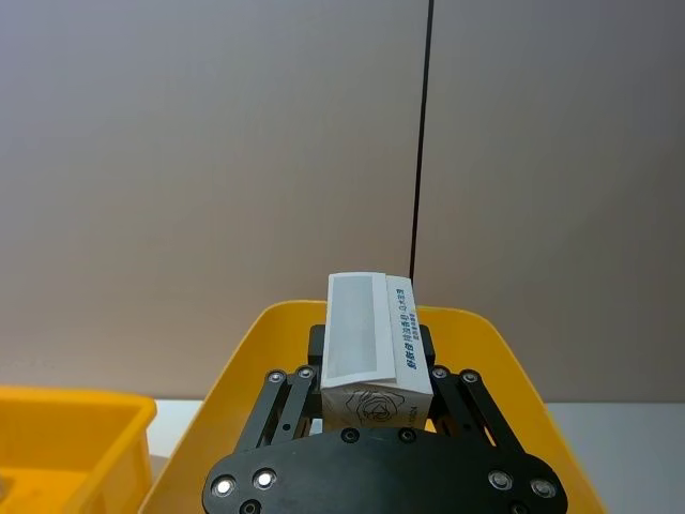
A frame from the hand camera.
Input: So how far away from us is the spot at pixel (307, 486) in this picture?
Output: 0.107 metres
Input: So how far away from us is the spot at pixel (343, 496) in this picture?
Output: 0.104 metres
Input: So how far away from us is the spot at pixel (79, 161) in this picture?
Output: 0.361 metres
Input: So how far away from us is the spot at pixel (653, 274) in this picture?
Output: 0.395 metres
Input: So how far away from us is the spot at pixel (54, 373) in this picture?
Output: 0.428 metres
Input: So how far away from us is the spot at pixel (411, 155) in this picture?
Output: 0.364 metres
